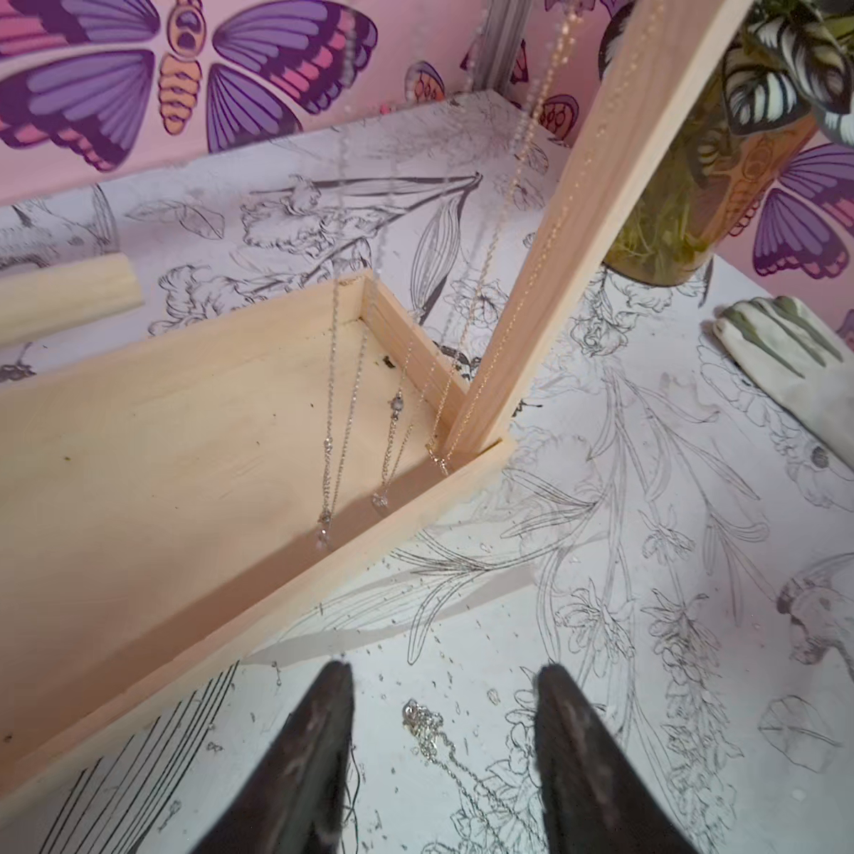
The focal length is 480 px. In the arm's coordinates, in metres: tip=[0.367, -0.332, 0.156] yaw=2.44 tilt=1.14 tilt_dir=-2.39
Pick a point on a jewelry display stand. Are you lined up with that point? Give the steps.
Jewelry display stand: pixel (141, 488)
Spot straight below the gripper: (367, 756)
Error right in the image ≈ -0.124 m
Error up in the image ≈ 0.103 m
Image right, in the arm's axes = (cos(yaw), sin(yaw)) = (cos(2.44), sin(2.44)) = (-0.764, 0.645)
Image up, in the arm's axes = (-sin(yaw), cos(yaw)) = (-0.645, -0.764)
Move = error right * image right + error up * image up = -0.124 * (-0.764, 0.645) + 0.103 * (-0.645, -0.764) = (0.028, -0.159) m
New position = tip + move = (0.367, -0.332) + (0.028, -0.159) = (0.395, -0.491) m
Distance to move = sqrt(0.028^2 + (-0.159)^2) = 0.161 m
Lined up (within 0.02 m)? 0.161 >= 0.02, so no
